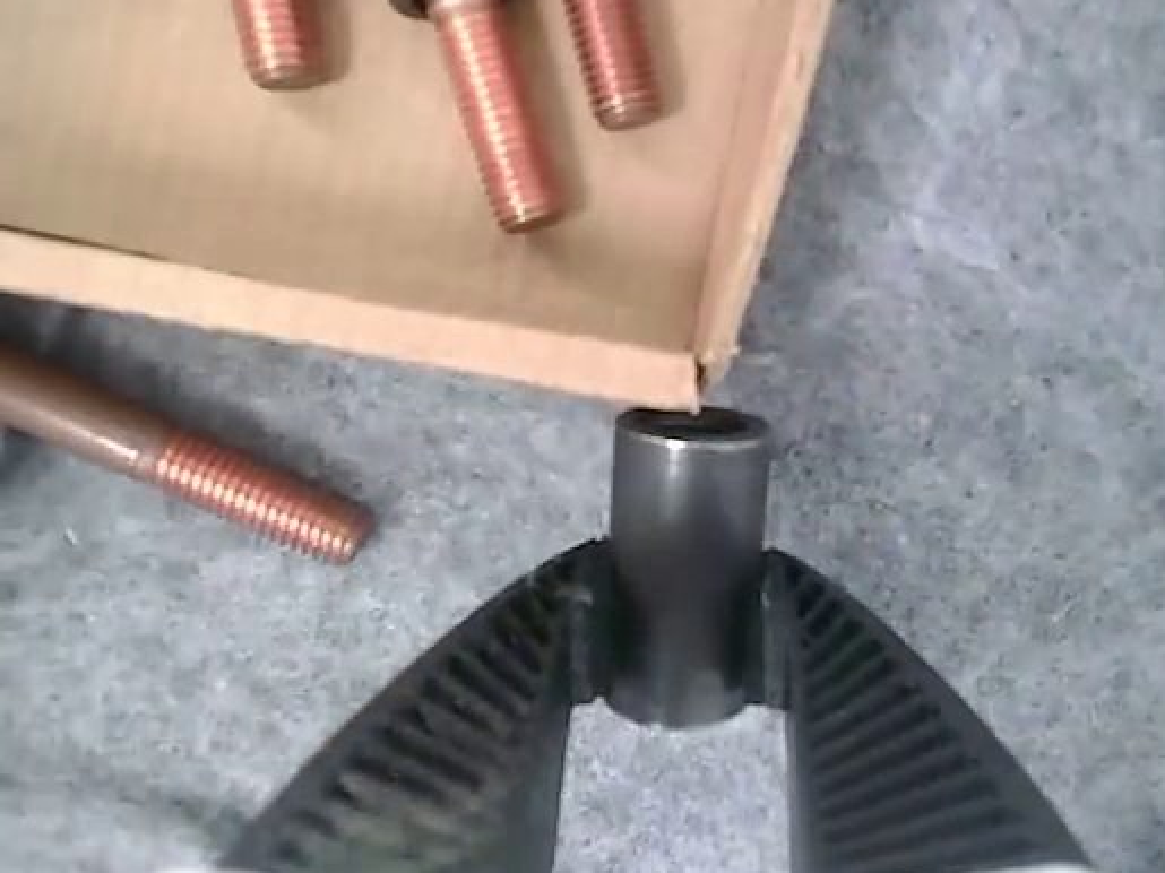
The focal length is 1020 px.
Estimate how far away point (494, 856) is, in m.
0.08
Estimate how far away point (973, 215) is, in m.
0.16
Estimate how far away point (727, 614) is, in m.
0.12
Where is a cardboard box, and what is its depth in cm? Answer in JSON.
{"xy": [173, 191], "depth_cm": 15.0}
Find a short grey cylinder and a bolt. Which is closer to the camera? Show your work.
Short grey cylinder: pixel (691, 473), depth: about 11.4 cm
Bolt: pixel (53, 405), depth: about 14.4 cm
Comparison: 11.4 < 14.4
Closer: short grey cylinder
